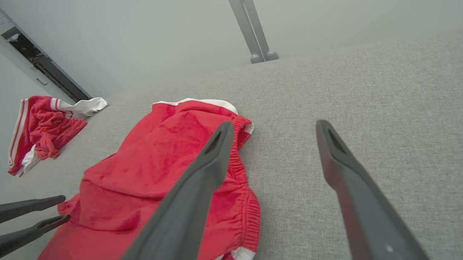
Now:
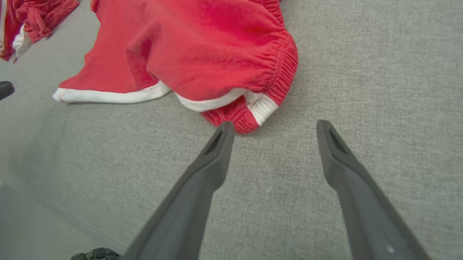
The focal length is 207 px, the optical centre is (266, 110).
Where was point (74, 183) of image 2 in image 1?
out of view
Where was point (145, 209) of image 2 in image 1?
out of view
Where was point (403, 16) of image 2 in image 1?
hidden
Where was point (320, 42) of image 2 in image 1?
[271, 185]
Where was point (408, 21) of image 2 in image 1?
hidden
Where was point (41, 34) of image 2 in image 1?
[50, 155]
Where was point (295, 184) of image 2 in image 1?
out of view
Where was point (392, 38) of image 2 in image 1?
[322, 184]
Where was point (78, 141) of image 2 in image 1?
out of view
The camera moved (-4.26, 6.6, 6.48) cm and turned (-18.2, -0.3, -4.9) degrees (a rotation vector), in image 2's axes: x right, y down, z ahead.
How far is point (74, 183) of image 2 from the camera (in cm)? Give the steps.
Same point in image 1: out of view, so can't triangulate
Depth by eye ≈ 19.7 cm
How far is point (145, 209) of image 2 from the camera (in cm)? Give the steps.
Same point in image 1: out of view, so can't triangulate
Depth by eye ≈ 16.1 cm
